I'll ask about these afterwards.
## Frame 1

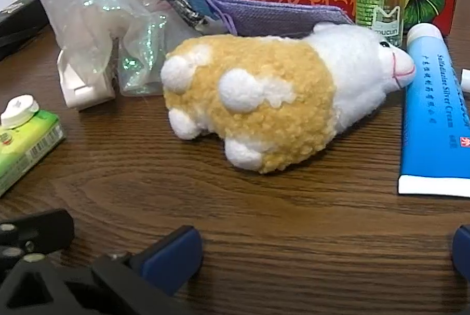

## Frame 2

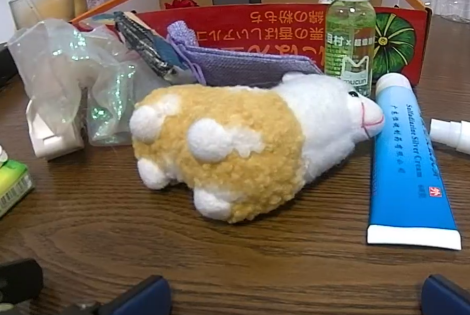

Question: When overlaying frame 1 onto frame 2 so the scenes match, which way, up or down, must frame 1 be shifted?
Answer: Down

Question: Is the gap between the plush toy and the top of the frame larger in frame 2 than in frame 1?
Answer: Yes

